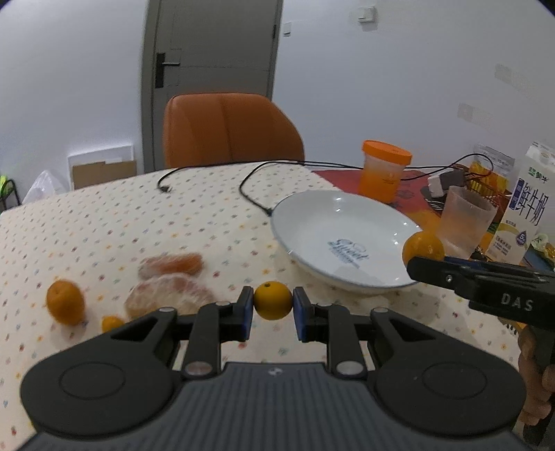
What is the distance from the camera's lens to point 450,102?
0.631 metres

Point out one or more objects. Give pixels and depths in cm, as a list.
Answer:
- table (104,222): 31.5 cm
- small yellow-orange citrus (272,300): 13.7 cm

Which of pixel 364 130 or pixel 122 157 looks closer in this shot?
pixel 364 130

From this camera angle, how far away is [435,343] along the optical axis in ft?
0.205

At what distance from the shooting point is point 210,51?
130.0 centimetres

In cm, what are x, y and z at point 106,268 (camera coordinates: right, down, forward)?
(-18.9, 4.1, 24.4)

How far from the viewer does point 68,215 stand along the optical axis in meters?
0.320

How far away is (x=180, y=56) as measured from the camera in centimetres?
123.7

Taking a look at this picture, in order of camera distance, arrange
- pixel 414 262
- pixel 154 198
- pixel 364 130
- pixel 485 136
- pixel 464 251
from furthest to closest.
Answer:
pixel 364 130 > pixel 485 136 > pixel 154 198 > pixel 464 251 > pixel 414 262

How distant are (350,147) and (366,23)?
0.617m

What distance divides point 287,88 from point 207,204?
1.405 metres

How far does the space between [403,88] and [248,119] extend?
609 millimetres

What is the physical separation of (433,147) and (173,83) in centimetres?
144.8

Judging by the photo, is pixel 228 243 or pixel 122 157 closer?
pixel 228 243

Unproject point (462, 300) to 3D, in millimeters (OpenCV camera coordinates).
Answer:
(233, 85, 250)

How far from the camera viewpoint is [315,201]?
1.206 feet

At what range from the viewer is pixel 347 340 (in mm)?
74

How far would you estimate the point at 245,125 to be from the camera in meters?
0.721
